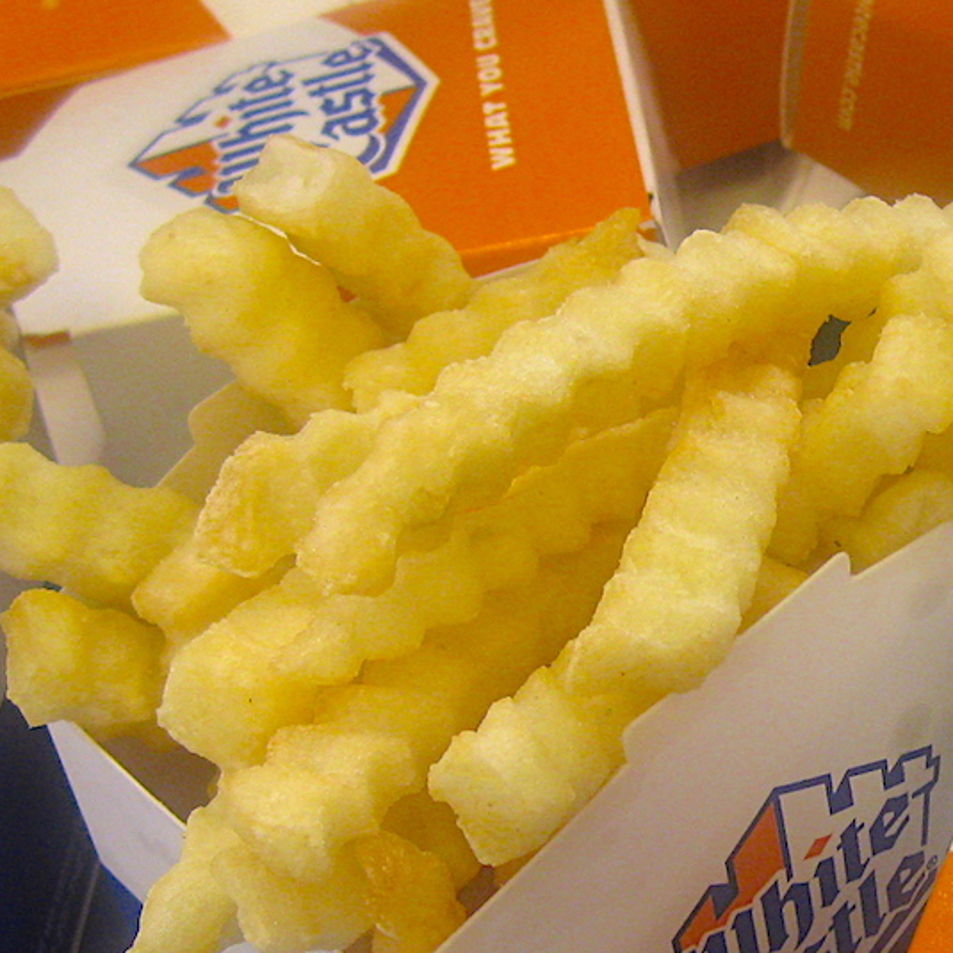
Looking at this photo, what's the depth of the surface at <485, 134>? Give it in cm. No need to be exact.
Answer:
approximately 40 cm
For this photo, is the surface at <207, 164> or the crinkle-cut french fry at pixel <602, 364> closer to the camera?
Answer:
the crinkle-cut french fry at pixel <602, 364>
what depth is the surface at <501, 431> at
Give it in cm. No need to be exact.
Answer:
approximately 27 cm
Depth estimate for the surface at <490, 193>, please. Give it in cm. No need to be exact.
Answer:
approximately 39 cm
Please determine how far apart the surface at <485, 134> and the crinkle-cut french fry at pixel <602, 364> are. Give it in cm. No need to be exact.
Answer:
approximately 13 cm
